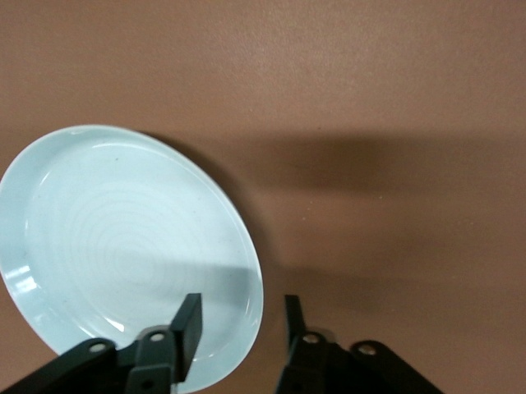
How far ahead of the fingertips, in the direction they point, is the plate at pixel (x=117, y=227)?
Estimated 0.046 meters.
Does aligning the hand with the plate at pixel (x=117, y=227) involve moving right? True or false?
False.
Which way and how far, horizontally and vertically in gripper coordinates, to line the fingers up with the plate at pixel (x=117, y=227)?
Move 0.084 meters left and 0.036 meters up.
